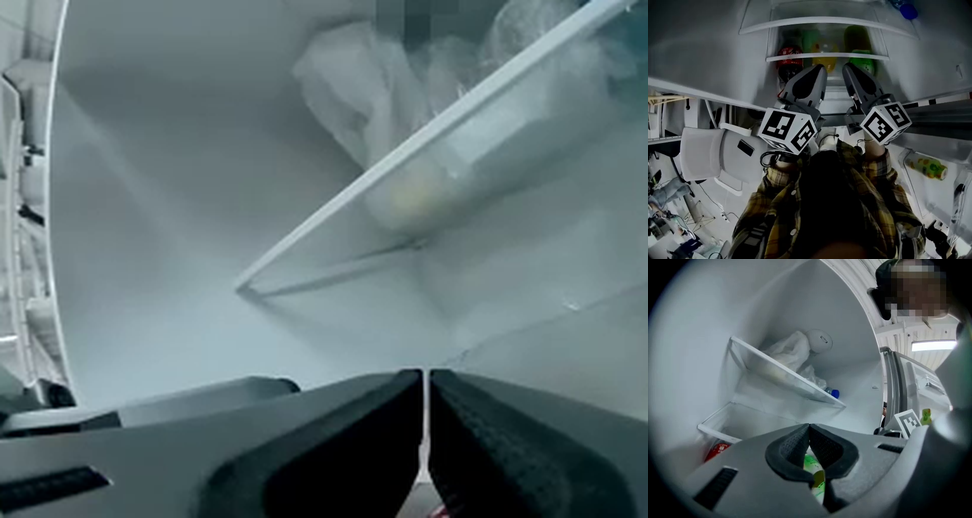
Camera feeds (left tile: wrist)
How far off is pixel x=126, y=329 from whoever took this picture (metres)? Roughly 0.277 meters.
Quick one: depth of pixel x=126, y=173 (metres)? That's 0.314 meters.
Figure out whether pixel x=448, y=344 or pixel x=644, y=154 is nearer the camera. Pixel x=644, y=154 is closest.
Please verify whether the lens is less than 0.17 meters from pixel x=277, y=90. No.
